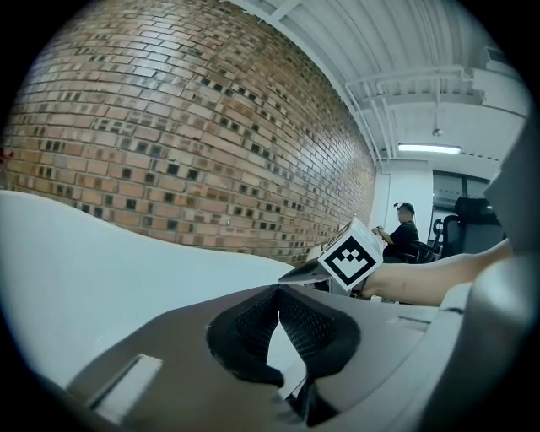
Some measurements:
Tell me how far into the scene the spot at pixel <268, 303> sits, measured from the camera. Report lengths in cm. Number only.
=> 8.7
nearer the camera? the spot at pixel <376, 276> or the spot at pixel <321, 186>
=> spot at pixel <376, 276>
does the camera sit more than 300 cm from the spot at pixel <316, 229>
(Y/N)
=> N
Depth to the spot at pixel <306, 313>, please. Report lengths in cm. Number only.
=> 6.7
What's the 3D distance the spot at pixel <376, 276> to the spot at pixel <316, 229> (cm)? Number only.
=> 101.9
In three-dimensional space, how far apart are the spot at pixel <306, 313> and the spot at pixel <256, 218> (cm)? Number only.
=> 67.7
